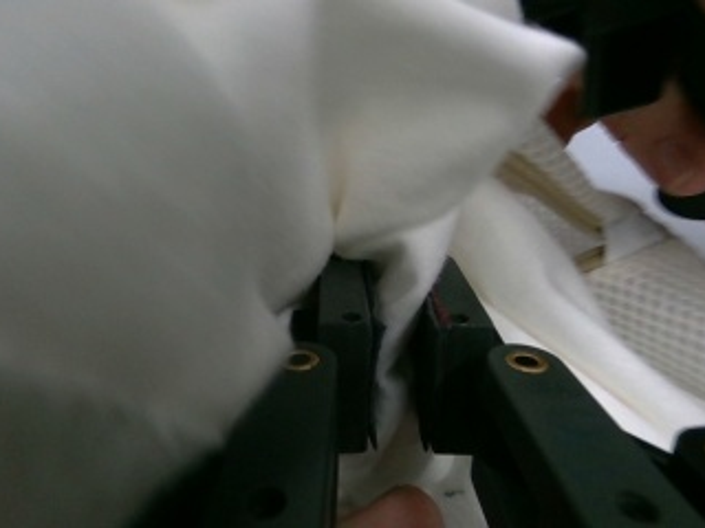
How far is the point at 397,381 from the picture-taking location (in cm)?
8.6

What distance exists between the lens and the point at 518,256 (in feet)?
0.40

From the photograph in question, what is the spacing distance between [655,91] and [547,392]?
0.09 meters

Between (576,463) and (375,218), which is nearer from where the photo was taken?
(576,463)

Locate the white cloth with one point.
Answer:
(201, 166)

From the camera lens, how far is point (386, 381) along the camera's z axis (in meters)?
0.09

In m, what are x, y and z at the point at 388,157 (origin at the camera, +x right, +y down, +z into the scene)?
(0.006, -0.019, 0.084)

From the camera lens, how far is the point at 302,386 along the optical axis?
64 mm

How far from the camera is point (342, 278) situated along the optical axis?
8.7cm

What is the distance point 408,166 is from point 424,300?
0.02 meters

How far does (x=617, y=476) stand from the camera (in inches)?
1.93

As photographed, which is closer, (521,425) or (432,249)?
(521,425)

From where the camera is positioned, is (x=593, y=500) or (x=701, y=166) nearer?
(x=593, y=500)

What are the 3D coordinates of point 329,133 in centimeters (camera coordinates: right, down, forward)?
(-0.4, -2.3, 8.4)

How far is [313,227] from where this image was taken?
0.281 ft

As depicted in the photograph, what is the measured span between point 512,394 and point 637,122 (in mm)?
98

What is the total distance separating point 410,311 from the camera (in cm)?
8.7
